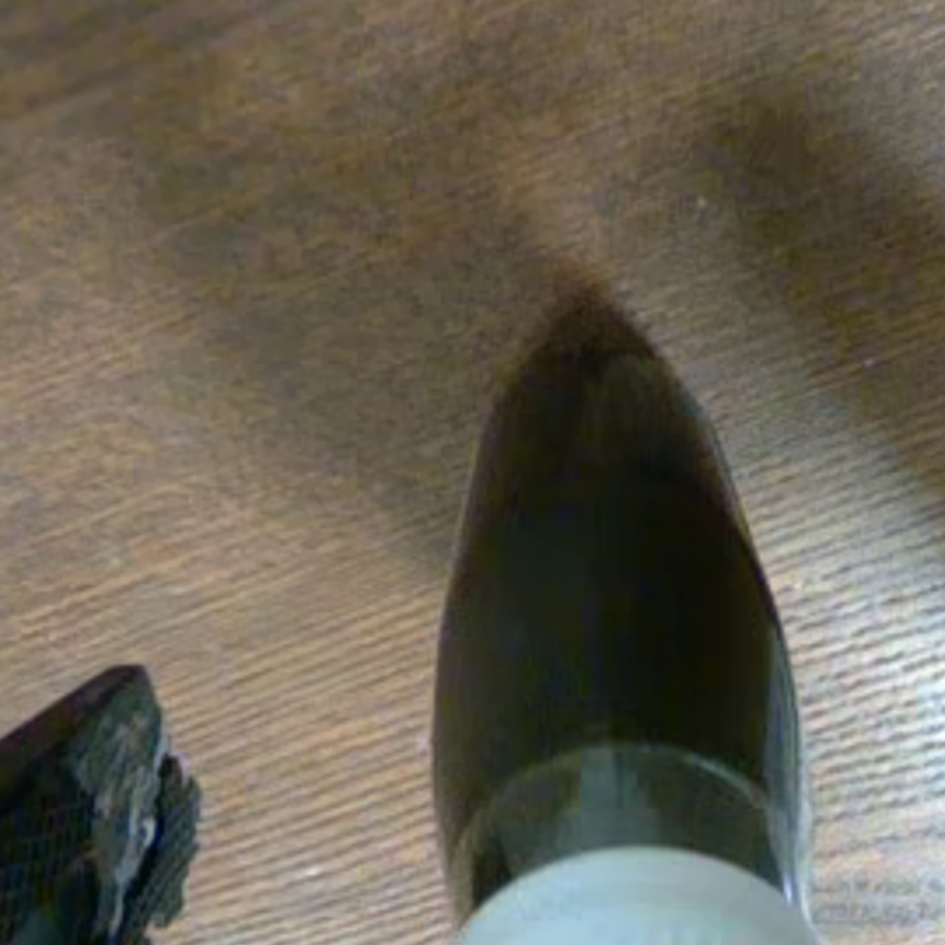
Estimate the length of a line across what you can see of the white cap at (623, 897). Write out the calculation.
Actual span ≈ 1.9 cm
Endpoints: (495, 897), (782, 897)
Span in the image = 782 − 495 = 287 px
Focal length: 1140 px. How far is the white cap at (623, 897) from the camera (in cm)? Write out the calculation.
Distance = focal length × actual span / span in the image = 1140 × 1.9 / 287 = 7.5 cm
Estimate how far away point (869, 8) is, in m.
0.151
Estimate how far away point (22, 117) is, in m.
0.154
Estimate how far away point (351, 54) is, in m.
0.152
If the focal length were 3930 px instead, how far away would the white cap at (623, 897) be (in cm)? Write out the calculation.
Distance = focal length × actual span / span in the image = 3930 × 1.9 / 287 = 26.0 cm
